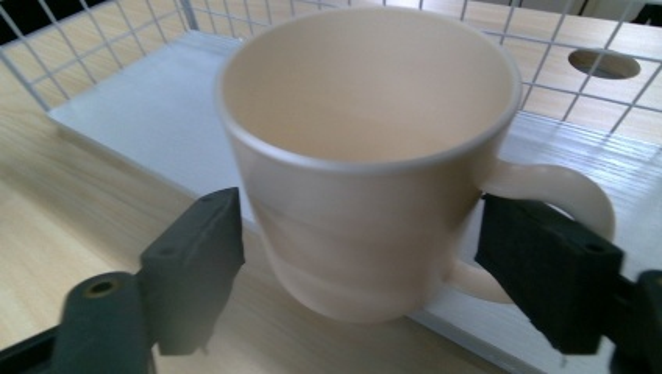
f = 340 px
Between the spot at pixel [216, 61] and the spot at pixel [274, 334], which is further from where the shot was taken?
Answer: spot at pixel [216, 61]
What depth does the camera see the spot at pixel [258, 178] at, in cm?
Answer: 8.3
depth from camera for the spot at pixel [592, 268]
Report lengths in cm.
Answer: 6.4
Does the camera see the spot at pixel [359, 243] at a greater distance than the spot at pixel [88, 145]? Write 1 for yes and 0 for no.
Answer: 0
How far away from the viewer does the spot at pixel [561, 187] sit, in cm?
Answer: 7.4
